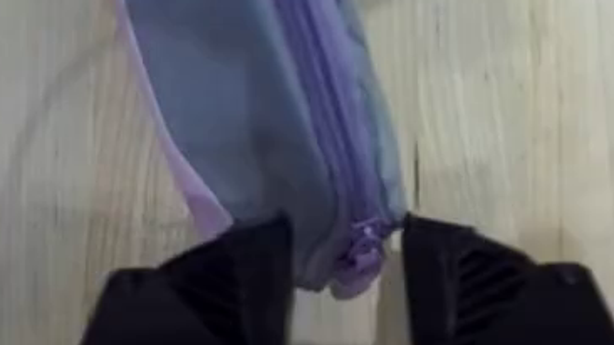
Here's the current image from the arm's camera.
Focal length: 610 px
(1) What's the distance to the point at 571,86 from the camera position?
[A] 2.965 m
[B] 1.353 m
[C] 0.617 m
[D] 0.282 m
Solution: D
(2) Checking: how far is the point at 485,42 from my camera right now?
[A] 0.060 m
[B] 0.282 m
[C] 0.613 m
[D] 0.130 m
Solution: B
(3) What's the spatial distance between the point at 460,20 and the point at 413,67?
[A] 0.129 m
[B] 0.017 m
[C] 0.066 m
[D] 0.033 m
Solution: D
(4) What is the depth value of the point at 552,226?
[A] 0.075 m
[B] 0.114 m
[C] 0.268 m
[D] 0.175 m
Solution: C
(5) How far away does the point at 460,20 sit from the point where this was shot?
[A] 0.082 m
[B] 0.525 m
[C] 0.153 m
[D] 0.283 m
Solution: D
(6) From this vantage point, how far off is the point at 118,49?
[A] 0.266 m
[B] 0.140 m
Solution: A
